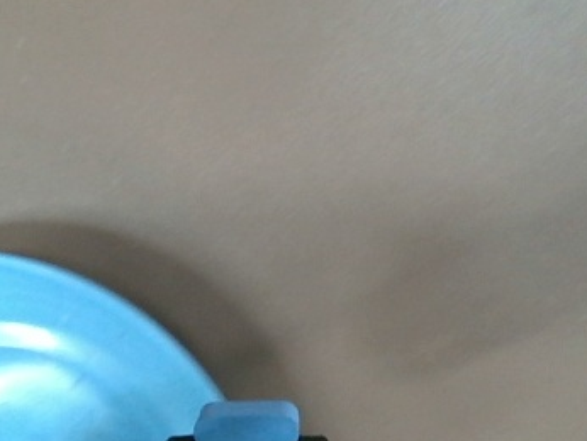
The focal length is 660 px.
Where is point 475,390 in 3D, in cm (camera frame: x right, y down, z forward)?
(6.2, 5.8, 22.3)

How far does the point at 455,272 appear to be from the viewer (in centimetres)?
21.9

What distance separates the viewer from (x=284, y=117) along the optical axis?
219mm

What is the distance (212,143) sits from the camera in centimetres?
22.3

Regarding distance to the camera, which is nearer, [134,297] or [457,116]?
[457,116]

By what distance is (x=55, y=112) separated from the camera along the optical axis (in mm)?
228

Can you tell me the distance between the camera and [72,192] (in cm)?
23.1

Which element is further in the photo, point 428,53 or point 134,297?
point 134,297

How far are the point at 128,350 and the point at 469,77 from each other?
0.146 meters

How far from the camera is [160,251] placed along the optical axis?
230mm

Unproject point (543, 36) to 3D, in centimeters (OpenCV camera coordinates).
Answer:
(7.8, -5.8, 20.7)

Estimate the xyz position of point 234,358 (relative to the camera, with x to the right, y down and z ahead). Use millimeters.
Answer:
(-21, 49, 232)

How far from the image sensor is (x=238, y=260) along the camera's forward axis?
0.745 feet

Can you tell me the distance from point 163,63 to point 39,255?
0.269 ft

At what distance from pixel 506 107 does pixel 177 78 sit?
10.8cm

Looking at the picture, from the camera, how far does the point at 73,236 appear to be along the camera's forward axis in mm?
233

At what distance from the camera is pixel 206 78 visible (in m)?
0.221

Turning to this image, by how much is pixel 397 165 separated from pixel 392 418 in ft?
0.288

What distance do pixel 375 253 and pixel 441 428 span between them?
66 millimetres

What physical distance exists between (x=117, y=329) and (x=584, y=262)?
0.156 m
